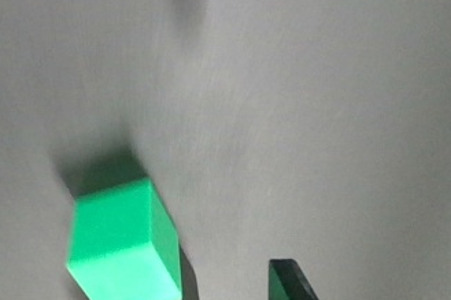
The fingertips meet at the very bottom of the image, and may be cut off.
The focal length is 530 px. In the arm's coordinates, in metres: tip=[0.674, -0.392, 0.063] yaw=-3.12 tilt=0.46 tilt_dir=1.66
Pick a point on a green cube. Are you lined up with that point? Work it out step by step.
Green cube: at (124, 256)
Spot straight below the gripper: (116, 160)
Gap right in the picture ≈ 0.003 m
Gap up in the picture ≈ -0.012 m
Picture right, in the arm's axes = (cos(yaw), sin(yaw)) = (cos(-3.12), sin(-3.12)) = (-1.000, -0.022)
Picture up, in the arm's axes = (-sin(yaw), cos(yaw)) = (0.022, -1.000)
Move = gap right * picture right + gap up * picture up = 0.003 * (-1.000, -0.022) + (-0.012) * (0.022, -1.000) = (-0.003, 0.012) m
New position = tip + move = (0.674, -0.392) + (-0.003, 0.012) = (0.671, -0.380) m
Length of the move = sqrt((-0.003)^2 + 0.012^2) = 0.012 m
Lined up (within 0.02 m)? 0.012 < 0.02, so yes
